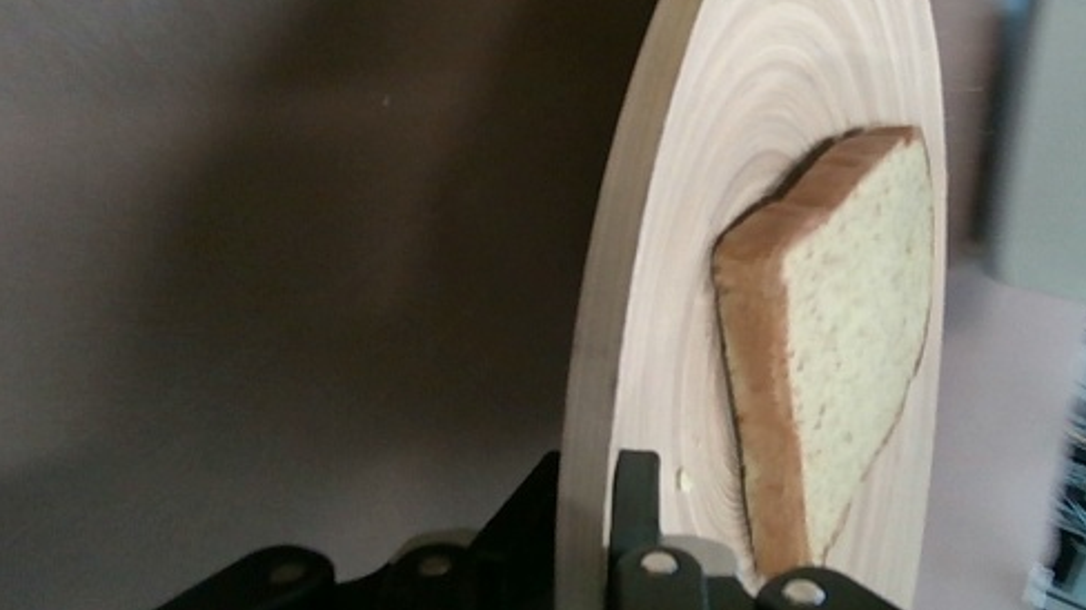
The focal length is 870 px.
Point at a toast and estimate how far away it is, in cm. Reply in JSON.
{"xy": [842, 310], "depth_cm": 24.9}
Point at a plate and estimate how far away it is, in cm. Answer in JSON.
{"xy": [791, 87], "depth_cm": 23.8}
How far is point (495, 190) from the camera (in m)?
0.216
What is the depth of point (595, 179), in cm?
24.8
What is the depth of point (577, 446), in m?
0.130
